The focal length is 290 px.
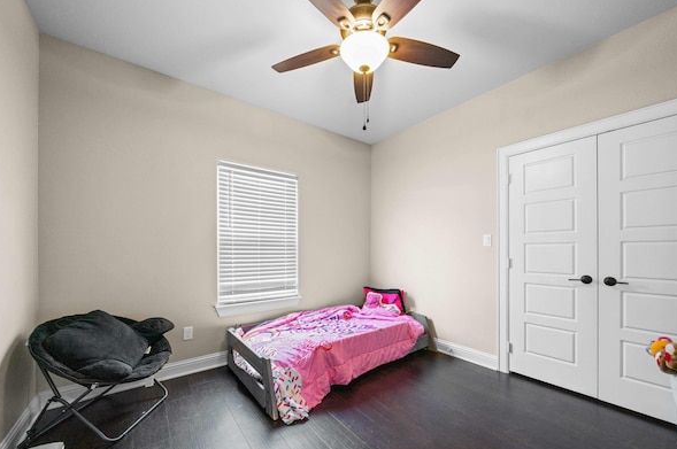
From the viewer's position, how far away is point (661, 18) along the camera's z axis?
196 cm

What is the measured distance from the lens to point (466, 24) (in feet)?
6.68

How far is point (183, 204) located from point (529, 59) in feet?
10.9

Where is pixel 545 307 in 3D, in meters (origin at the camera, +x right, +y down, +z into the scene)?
(1.81, 0.72, 2.53)

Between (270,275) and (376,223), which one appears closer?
(270,275)

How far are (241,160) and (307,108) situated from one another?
93 centimetres

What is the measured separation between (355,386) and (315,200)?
2.14m

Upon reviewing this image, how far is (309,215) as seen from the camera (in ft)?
12.1

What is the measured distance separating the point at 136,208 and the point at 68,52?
1.28m

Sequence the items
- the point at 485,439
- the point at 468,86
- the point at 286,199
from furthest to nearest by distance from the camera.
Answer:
the point at 286,199
the point at 468,86
the point at 485,439

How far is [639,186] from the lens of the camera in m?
2.06

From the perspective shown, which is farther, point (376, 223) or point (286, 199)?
point (376, 223)

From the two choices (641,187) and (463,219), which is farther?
(463,219)

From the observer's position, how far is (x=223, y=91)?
3003 millimetres

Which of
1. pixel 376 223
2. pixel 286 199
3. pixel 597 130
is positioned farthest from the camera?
pixel 376 223

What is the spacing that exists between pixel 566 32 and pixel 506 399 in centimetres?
282

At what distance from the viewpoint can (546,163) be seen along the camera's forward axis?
8.37 ft

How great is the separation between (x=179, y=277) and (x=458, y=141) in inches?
125

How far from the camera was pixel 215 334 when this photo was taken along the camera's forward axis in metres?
2.92

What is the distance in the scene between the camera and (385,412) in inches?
84.0

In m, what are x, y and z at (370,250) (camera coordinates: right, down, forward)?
(0.47, 0.39, 4.31)

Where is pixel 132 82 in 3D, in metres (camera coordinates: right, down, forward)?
(-1.79, -1.24, 2.59)

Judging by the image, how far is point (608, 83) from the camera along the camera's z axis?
7.25 ft
